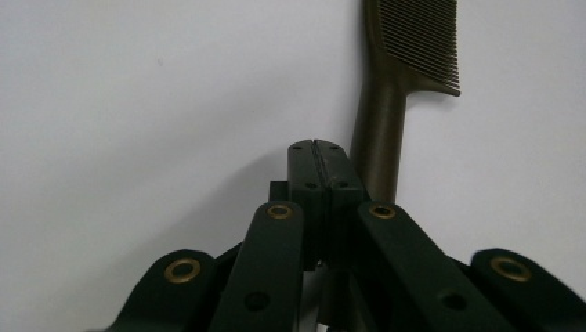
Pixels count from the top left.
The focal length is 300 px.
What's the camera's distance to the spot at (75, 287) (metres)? Approx. 0.096 m
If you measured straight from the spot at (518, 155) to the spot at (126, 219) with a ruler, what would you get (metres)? Approx. 0.168 m
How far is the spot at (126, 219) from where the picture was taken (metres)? Approx. 0.104 m
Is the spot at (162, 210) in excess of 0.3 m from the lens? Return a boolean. False
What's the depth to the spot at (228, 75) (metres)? Approx. 0.129 m
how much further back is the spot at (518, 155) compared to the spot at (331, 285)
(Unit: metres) Approx. 0.055 m
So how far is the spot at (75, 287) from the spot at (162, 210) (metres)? Approx. 0.035 m
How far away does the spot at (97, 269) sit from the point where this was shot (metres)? Approx. 0.098 m
